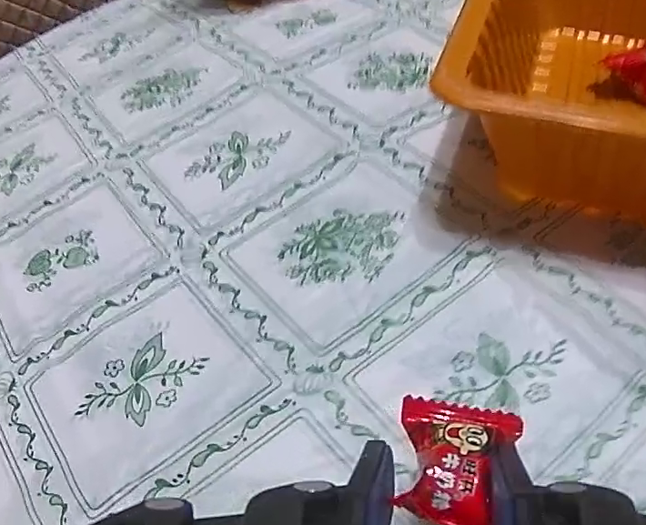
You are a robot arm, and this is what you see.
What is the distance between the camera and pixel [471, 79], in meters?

0.256

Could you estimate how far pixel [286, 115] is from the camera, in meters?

0.352

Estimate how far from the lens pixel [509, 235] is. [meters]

0.274

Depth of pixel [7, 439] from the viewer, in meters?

0.242

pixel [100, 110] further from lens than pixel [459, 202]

Yes

